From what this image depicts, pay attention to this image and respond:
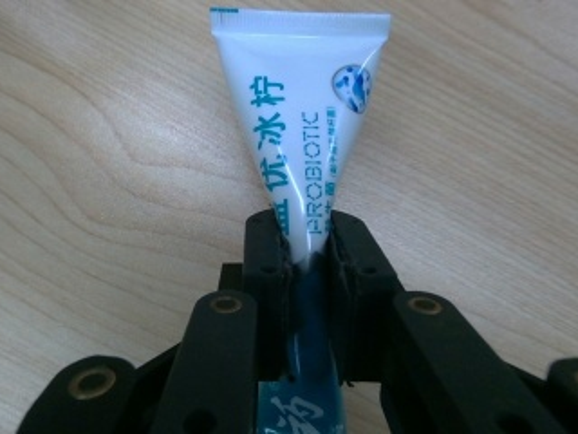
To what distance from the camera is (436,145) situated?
0.138 m

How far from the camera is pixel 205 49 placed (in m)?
0.136

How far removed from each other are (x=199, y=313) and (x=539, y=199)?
0.413 feet

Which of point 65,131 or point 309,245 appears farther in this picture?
point 65,131

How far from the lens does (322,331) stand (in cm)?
9.0

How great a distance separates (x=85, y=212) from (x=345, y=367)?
10.0 cm

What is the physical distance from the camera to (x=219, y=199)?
0.133 m

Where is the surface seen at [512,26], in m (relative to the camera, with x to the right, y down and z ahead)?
(0.078, -0.067, 0.142)

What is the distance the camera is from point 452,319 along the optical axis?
0.068m

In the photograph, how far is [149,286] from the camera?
0.424 feet

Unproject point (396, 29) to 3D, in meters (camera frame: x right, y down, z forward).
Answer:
(0.038, -0.066, 0.140)

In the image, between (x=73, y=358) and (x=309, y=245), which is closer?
(x=309, y=245)

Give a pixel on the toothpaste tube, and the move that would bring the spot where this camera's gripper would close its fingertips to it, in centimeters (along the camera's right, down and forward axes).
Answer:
[300,136], offset (0.0, -2.3, -3.2)

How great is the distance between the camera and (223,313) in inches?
2.66

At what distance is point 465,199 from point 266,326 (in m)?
0.092

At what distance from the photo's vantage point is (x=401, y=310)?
0.230ft

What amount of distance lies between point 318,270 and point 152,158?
75 mm
